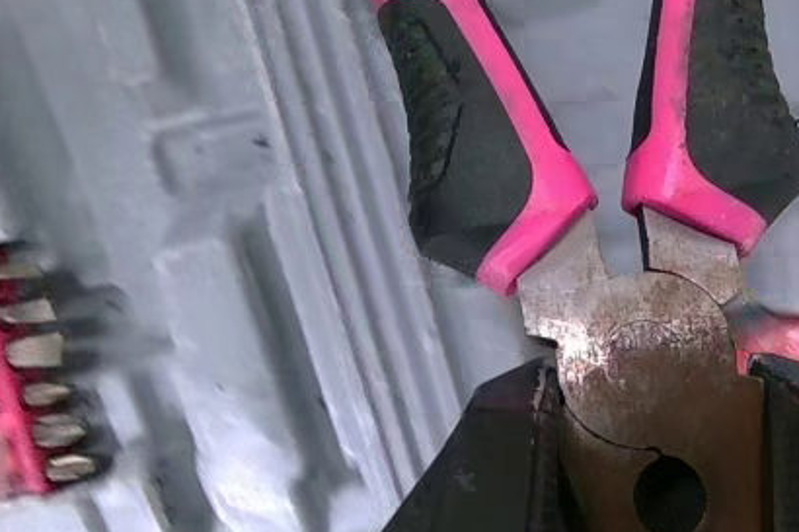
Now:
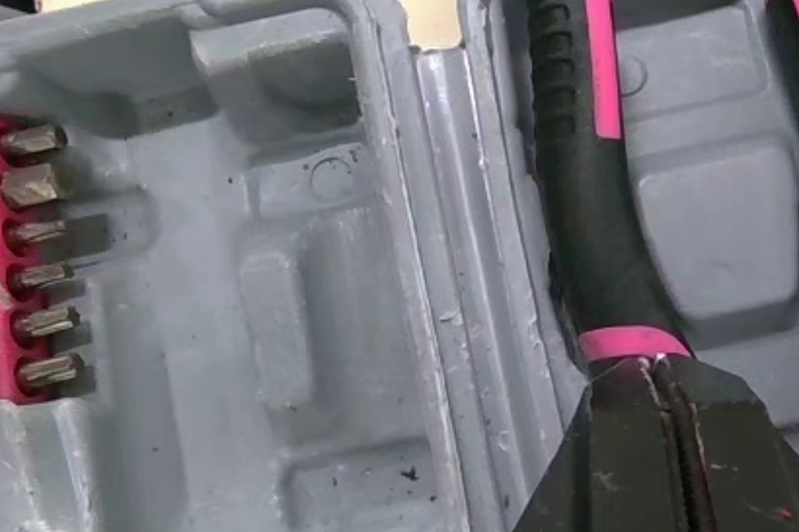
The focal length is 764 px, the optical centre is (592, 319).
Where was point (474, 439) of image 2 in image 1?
[296, 105]
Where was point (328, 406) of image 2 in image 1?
[177, 81]
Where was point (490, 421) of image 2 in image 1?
[309, 90]
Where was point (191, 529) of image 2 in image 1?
[81, 190]
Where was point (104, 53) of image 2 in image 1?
out of view
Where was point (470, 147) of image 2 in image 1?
out of view
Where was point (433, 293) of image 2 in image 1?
out of view
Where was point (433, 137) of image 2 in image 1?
out of view
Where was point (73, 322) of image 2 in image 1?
out of view
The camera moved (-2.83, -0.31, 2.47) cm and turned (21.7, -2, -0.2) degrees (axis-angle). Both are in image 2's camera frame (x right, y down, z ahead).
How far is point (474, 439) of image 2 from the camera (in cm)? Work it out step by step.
Match in image 1: (296, 105)
Lens distortion: small
Without the rotation = (296, 105) rotated by (-21.7, 2, 0.2) degrees = (336, 400)
Disparity in x = 336 − 474 = -138 px
Pixels from centre = 336 − 592 = -256 px
Depth = (focal length × move right − pixels from centre × move ahead) ÷ disparity = (764 × (-2.83) − (-256) × 2.47) ÷ (-138) = (-2162.12 − (-632.32)) ÷ (-138) = -1529.8 ÷ (-138) = 11.1 cm
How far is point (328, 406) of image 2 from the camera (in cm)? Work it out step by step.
Match in image 1: (177, 81)
Lens distortion: small
Without the rotation = (177, 81) rotated by (-21.7, 2, 0.2) degrees = (228, 378)
Disparity in x = 228 − 328 = -100 px
Pixels from centre = 228 − 592 = -364 px
Depth = (focal length × move right − pixels from centre × move ahead) ÷ disparity = (764 × (-2.83) − (-364) × 2.47) ÷ (-100) = (-2162.12 − (-899.08)) ÷ (-100) = -1263.04 ÷ (-100) = 12.6 cm
